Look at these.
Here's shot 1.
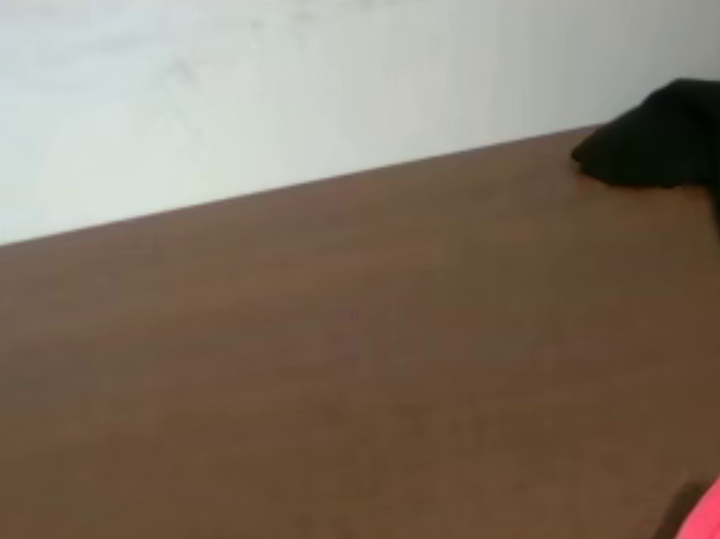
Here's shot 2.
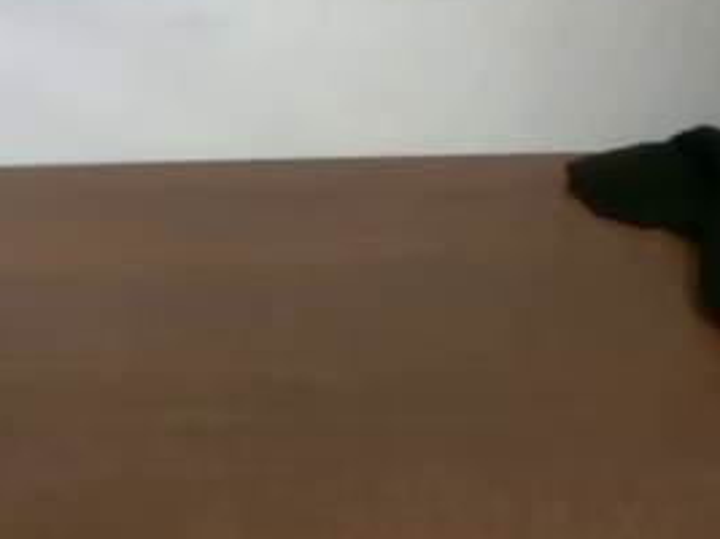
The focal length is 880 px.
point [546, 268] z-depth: 487 mm.
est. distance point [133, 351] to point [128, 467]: 82 mm.
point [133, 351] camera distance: 421 mm.
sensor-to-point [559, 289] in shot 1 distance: 449 mm.
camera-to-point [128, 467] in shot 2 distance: 351 mm.
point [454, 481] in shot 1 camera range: 345 mm.
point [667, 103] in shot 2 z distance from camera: 612 mm.
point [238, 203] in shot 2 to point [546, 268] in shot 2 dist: 199 mm.
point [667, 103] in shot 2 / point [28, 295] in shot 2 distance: 437 mm.
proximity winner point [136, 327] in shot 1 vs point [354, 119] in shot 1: Point [136, 327] in shot 1.
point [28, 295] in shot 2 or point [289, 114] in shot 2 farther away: Point [289, 114] in shot 2.
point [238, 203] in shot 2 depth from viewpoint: 560 mm.
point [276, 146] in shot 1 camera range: 614 mm.
